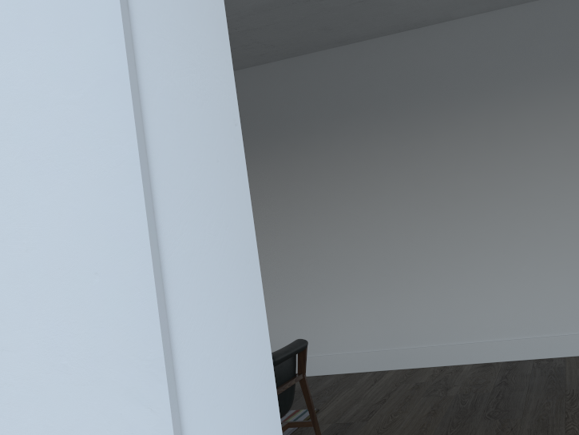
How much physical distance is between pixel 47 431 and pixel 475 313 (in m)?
5.53

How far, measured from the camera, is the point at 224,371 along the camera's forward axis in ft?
3.87

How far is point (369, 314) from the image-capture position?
22.9 feet

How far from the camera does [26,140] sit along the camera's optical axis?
1.56m

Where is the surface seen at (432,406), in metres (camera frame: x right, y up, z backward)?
(1.07, -1.41, -5.32)

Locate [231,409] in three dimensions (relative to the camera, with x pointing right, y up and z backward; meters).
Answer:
(-0.09, -0.31, -1.18)

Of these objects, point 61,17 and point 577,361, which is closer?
point 61,17

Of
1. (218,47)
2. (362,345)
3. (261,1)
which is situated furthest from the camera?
(362,345)

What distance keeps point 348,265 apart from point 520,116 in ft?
7.14

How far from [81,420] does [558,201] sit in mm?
5593

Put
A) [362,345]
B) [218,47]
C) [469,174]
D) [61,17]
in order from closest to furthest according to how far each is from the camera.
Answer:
[218,47] → [61,17] → [469,174] → [362,345]

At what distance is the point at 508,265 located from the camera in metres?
6.47

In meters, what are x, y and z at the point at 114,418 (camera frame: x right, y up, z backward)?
(-0.36, -0.41, -1.49)

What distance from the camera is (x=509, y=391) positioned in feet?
17.7

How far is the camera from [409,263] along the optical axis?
6807 mm

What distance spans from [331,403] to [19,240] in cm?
467

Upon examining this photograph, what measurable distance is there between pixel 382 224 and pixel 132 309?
5.57m

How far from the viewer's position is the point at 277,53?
7.00m

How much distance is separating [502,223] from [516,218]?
13 centimetres

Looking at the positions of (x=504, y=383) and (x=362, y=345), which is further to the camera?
(x=362, y=345)

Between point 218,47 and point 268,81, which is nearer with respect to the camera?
point 218,47

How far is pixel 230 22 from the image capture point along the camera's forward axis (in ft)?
19.1

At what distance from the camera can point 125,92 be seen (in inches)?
57.7
